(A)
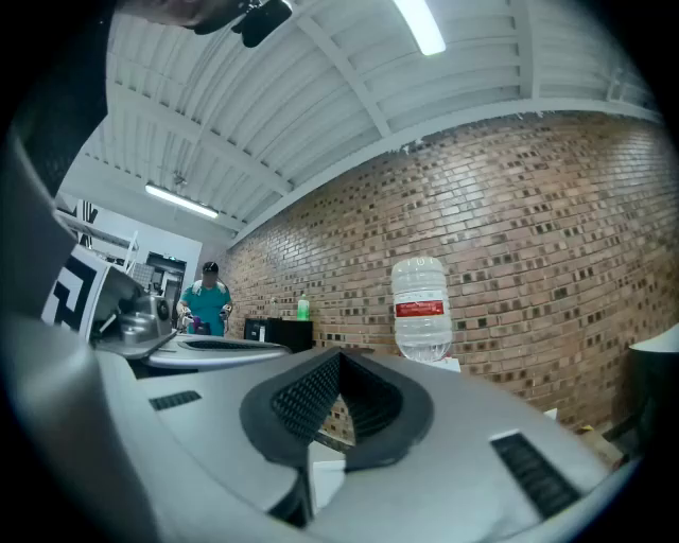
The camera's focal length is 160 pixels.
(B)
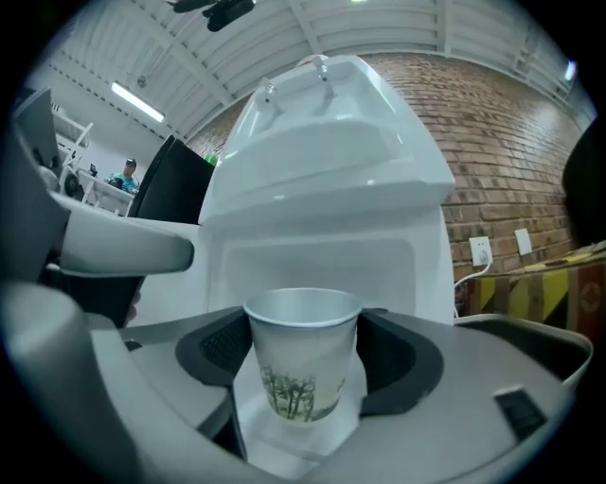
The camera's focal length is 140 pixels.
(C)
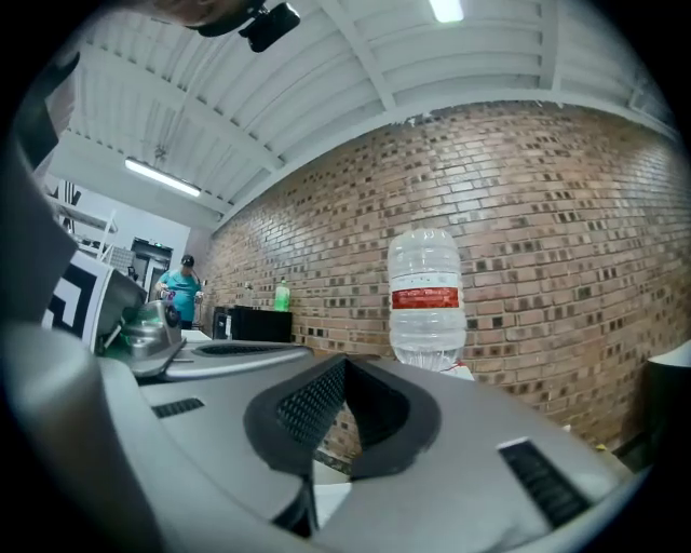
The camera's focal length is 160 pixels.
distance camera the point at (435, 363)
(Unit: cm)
37 cm

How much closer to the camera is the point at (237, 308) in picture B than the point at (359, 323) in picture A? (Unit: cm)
93 cm

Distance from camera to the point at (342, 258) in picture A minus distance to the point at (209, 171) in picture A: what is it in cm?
-47 cm

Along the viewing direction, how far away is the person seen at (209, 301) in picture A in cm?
152 cm

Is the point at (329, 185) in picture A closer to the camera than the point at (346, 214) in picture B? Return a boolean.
False

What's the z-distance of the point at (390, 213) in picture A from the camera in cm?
106 cm

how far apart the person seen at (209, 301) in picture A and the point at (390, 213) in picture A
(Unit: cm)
206 cm

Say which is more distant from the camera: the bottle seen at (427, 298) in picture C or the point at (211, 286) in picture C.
The point at (211, 286) in picture C

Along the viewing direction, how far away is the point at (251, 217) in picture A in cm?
262 cm

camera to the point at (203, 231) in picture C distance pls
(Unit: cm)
269 cm

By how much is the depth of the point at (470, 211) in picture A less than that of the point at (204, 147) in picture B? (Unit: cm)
44 cm

